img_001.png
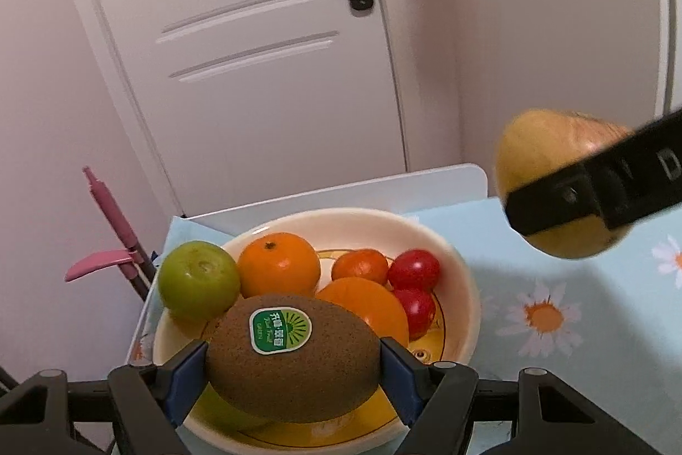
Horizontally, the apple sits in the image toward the left.
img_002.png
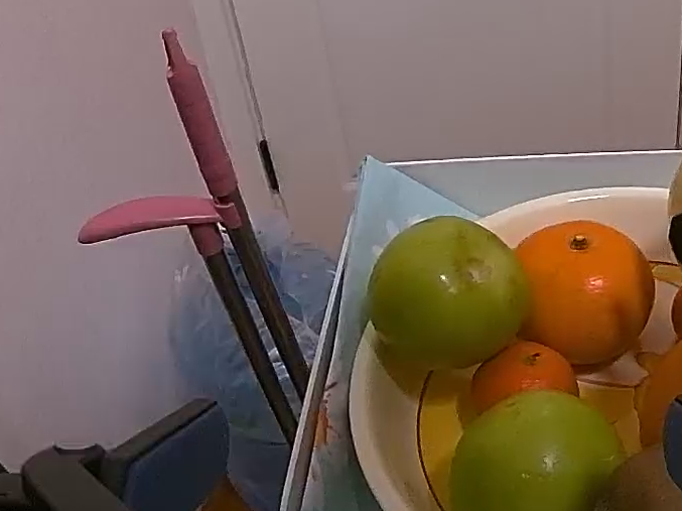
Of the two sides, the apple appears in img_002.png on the right.
